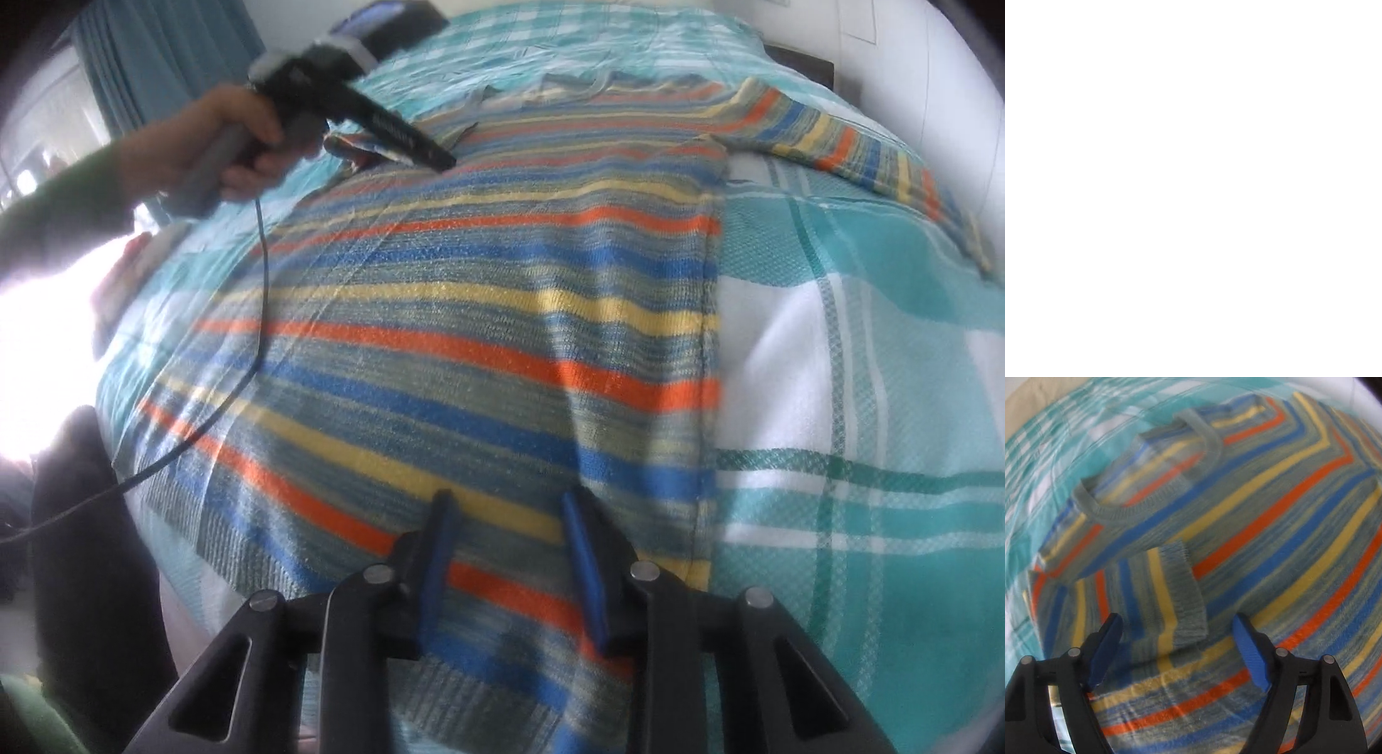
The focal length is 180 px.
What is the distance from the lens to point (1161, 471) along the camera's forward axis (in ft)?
0.420

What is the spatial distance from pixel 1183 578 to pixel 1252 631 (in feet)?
0.162

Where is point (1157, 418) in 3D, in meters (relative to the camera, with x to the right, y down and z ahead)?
(-0.038, -0.178, 0.157)

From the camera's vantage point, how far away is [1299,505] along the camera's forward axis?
100mm

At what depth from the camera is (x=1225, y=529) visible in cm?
10.6

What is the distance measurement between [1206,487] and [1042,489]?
0.872 feet

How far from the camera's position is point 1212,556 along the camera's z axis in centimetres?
10.4

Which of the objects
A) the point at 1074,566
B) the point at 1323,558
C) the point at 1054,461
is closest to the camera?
the point at 1323,558

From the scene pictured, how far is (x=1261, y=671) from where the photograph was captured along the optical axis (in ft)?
0.218

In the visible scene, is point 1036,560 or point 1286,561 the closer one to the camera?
point 1286,561

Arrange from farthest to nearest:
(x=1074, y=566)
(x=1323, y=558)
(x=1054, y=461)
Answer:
(x=1054, y=461)
(x=1074, y=566)
(x=1323, y=558)

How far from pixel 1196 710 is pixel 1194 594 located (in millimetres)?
72

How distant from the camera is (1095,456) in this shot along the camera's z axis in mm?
162

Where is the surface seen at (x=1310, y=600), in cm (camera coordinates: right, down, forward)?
(6.6, 1.9, 8.3)

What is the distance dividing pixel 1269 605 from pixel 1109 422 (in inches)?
12.52

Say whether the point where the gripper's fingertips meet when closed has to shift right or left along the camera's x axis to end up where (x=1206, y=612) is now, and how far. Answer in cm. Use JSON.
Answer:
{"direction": "right", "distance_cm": 2.1}

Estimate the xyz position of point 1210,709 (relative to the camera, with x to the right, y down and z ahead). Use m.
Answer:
(0.012, 0.084, 0.079)

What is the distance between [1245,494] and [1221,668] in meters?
0.109

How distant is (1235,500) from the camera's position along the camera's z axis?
110 mm

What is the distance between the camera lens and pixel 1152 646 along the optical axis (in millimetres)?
96

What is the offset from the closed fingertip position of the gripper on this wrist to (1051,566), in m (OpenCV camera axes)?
(-0.120, -0.036, 0.001)

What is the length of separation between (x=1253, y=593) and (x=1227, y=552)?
2.8 centimetres

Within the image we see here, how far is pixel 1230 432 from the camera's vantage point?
127 mm

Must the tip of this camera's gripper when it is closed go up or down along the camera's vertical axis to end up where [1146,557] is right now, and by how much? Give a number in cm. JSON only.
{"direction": "up", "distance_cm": 4.2}

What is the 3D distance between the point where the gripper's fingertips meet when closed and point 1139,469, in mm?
125

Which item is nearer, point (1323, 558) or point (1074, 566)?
point (1323, 558)
